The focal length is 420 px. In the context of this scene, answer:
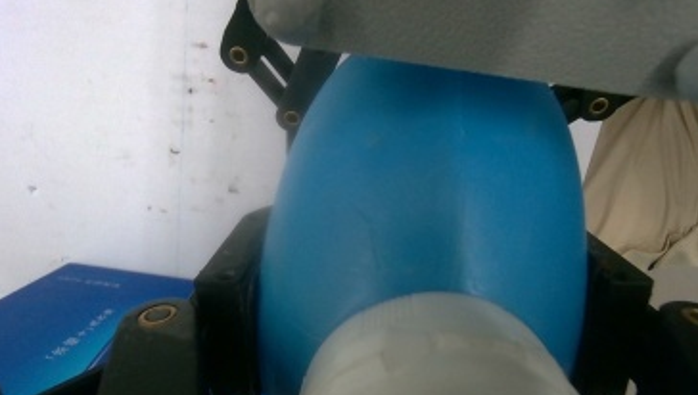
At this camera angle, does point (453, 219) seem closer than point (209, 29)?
Yes

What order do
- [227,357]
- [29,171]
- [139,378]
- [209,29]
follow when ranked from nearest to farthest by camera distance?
[139,378]
[227,357]
[209,29]
[29,171]

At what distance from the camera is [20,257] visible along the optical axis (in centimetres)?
34.1

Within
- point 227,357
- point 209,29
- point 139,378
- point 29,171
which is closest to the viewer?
point 139,378

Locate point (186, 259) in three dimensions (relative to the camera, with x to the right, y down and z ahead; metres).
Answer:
(-0.130, 0.050, 0.337)

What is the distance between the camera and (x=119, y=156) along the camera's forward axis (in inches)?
12.41

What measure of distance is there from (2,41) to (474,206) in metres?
0.363

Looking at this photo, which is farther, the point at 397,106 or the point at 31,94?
the point at 31,94

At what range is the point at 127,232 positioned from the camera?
33.2 centimetres

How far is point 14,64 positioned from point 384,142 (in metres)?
0.342

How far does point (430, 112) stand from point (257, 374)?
0.059 metres

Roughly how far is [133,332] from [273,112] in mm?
252

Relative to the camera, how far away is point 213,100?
0.302m

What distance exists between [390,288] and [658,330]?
1.79 inches

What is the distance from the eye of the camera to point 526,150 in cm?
7.2

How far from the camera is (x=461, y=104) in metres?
0.071

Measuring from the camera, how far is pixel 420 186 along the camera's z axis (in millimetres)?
68

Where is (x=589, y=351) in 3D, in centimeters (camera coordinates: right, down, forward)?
(4.6, 3.0, 7.7)

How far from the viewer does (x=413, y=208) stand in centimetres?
6.7

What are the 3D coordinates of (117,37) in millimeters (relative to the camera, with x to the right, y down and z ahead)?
(-159, -110, 292)

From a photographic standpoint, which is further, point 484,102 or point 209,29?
point 209,29

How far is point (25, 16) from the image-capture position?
0.952 feet

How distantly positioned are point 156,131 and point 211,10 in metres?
0.095
